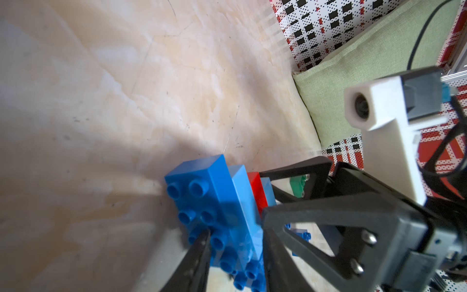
What is the remaining forward travel for the fingers to reach the small blue brick near column 268, row 180? Give it in millimeters.
59 millimetres
On which side, left or right, of the fingers is the small blue brick near column 268, row 180?
Right
